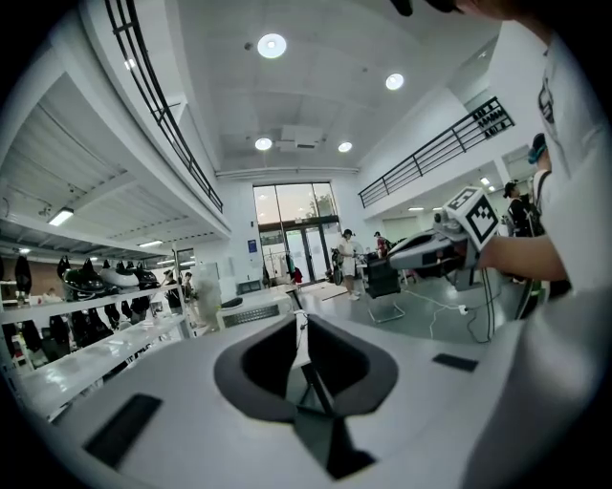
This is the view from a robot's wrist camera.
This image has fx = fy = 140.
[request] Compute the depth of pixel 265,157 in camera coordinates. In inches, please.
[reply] I'd estimate 195.6 inches.
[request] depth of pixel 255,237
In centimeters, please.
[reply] The camera is 490.3 centimeters from pixel 255,237.
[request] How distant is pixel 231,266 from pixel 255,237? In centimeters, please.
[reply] It comes to 129.8 centimeters.
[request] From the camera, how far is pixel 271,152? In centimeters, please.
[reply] It's 484.6 centimeters away.
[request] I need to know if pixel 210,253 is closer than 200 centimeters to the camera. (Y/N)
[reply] N.
